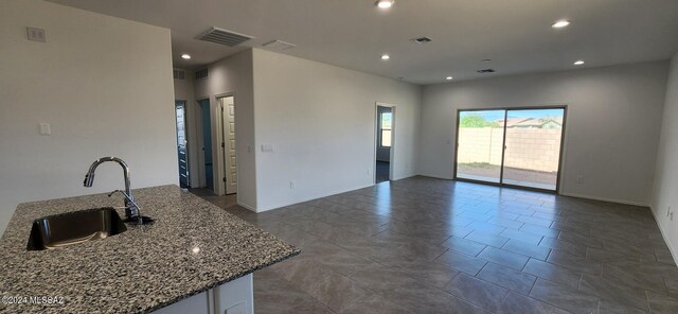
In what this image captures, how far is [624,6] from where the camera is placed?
9.00 feet

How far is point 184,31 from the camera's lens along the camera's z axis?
3.62 m

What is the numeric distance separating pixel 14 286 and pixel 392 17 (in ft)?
10.7

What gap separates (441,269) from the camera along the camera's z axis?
2.89m

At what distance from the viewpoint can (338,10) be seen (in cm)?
291

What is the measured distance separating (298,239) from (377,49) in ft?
9.59

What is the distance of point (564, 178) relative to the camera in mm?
6027

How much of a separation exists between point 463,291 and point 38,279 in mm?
2703

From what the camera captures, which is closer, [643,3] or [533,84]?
[643,3]

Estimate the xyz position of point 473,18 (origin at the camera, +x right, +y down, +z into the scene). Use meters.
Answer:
(1.42, -1.46, 3.09)

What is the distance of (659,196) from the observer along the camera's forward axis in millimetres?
4426

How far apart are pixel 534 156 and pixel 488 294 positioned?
5.11 meters

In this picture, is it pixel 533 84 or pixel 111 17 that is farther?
pixel 533 84

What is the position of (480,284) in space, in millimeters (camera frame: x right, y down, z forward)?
(1270, 1147, 2629)

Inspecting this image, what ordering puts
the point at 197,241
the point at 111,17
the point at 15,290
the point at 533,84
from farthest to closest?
the point at 533,84, the point at 111,17, the point at 197,241, the point at 15,290

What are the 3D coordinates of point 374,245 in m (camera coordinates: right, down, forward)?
(0.42, 1.05, 3.47)

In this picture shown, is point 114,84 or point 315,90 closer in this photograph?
point 114,84

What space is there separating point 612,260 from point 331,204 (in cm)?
373

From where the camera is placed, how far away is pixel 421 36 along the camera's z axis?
146 inches

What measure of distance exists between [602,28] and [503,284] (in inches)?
122

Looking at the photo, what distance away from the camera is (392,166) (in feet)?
24.6

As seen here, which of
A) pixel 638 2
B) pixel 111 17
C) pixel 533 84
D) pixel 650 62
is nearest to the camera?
pixel 638 2

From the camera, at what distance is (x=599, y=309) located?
229 cm
